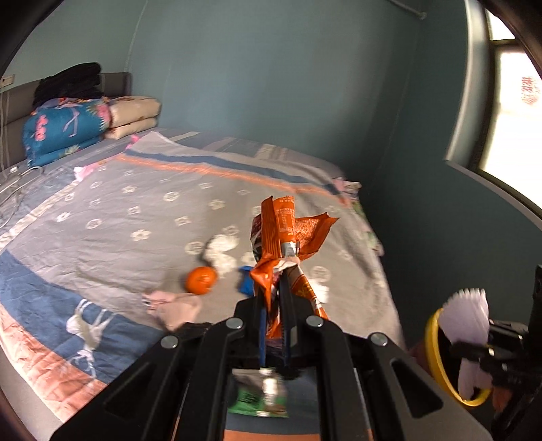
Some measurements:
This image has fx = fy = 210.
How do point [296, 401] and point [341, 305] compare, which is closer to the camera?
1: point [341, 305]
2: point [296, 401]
2: point [296, 401]
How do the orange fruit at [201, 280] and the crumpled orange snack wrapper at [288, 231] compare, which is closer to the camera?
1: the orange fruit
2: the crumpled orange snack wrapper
2: the crumpled orange snack wrapper
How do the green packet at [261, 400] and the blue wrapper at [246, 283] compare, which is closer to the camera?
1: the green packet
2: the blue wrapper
1: the green packet
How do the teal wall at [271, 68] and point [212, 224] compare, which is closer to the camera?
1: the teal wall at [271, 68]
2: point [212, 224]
2: point [212, 224]
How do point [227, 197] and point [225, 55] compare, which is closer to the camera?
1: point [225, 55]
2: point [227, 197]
2: point [227, 197]
